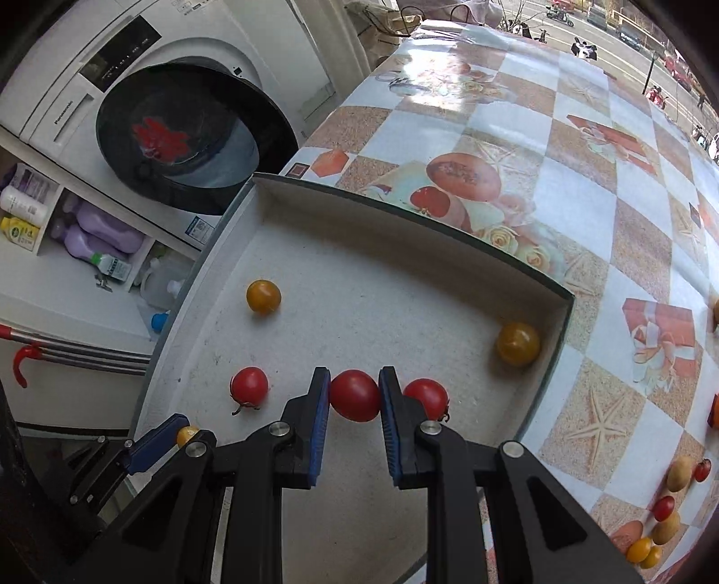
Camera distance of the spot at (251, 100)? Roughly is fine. Close to 317mm.
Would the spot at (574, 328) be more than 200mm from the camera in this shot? no
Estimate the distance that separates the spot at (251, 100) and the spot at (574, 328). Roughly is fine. The distance is about 476mm.
